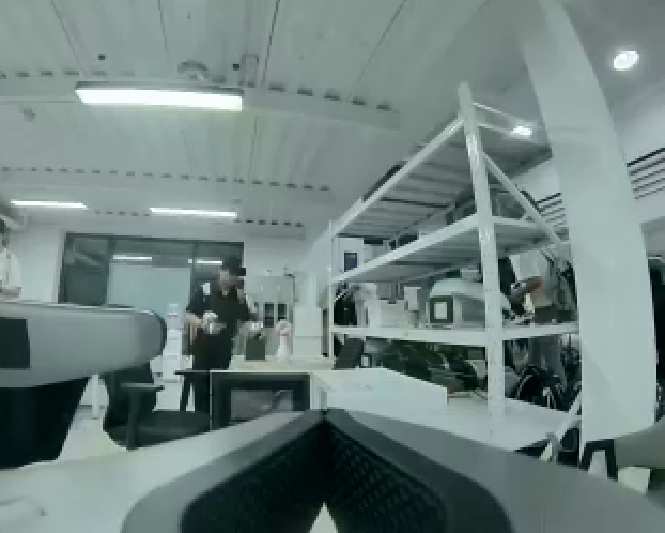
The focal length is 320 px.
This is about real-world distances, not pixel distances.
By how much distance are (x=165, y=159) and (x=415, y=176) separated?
3052 millimetres

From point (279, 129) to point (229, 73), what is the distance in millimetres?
865

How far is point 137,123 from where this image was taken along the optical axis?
269.4 centimetres

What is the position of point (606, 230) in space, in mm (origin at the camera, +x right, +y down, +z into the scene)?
(1024, -128, 991)

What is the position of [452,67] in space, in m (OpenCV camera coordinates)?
(0.884, -1.463, 2.063)

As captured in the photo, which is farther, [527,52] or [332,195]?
[332,195]

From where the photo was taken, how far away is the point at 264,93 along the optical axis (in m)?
2.347

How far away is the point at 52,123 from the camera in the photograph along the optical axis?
2.459 m

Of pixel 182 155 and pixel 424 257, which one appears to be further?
pixel 182 155

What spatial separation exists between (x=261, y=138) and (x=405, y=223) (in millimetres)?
1719

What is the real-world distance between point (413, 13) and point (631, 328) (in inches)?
78.75

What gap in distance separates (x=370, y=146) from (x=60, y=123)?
10.546ft

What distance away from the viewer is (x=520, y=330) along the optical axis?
3.380 ft

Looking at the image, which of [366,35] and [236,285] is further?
[236,285]

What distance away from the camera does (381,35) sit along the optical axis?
1.823 meters

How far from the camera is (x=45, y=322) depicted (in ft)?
0.300

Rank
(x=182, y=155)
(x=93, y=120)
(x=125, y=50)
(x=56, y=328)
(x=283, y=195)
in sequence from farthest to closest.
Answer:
(x=283, y=195)
(x=182, y=155)
(x=93, y=120)
(x=125, y=50)
(x=56, y=328)

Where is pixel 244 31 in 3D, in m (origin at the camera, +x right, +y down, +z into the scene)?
(-0.572, -1.518, 1.767)

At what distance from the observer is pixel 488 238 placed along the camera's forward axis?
103.1 centimetres

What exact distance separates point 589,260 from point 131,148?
4038 millimetres

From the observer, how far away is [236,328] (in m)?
2.617

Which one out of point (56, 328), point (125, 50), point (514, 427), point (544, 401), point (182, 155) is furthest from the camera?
point (182, 155)

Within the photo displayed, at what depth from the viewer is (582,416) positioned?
39.58 inches
